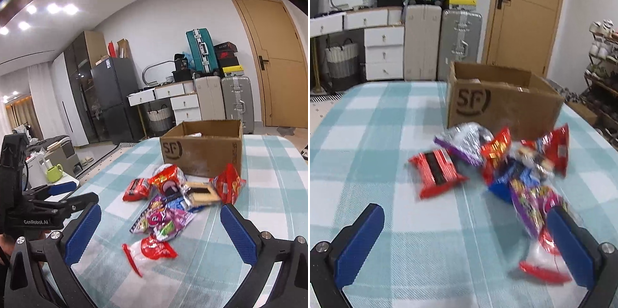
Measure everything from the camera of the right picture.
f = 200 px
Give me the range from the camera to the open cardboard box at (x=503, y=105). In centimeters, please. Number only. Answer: 32.9
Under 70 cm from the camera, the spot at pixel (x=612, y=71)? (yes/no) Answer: no
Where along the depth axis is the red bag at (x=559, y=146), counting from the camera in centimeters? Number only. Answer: 30.6
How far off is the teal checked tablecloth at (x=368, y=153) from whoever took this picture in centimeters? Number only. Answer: 30.0
